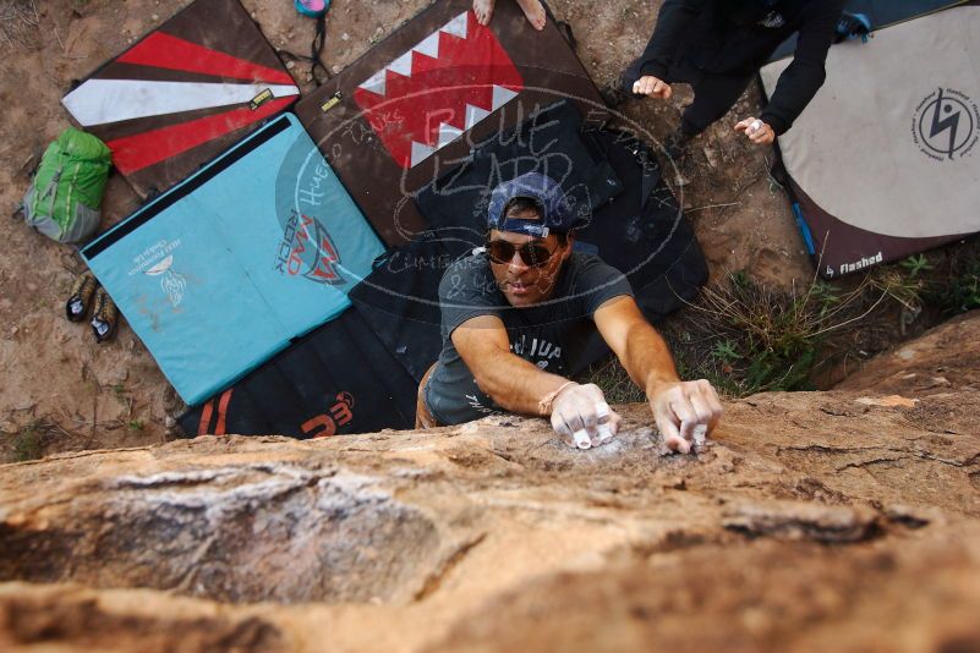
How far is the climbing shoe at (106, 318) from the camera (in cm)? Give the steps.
Edge pixels: (107, 292), (98, 342)
Physical size parallel to the image plane ≈ 32.6 cm
Apparent size = √((107 - 98)² + (342 - 292)²) = 51 px
Focal length ≈ 630 px
Depth = focal length × physical size / apparent size = 630 × 32.6 / 51 = 402.7 cm
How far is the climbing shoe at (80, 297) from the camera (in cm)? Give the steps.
Edge pixels: (90, 271), (71, 321)
Physical size parallel to the image plane ≈ 34.2 cm
Apparent size = √((90 - 71)² + (321 - 271)²) = 53 px
Depth = focal length × physical size / apparent size = 630 × 34.2 / 53 = 406.5 cm
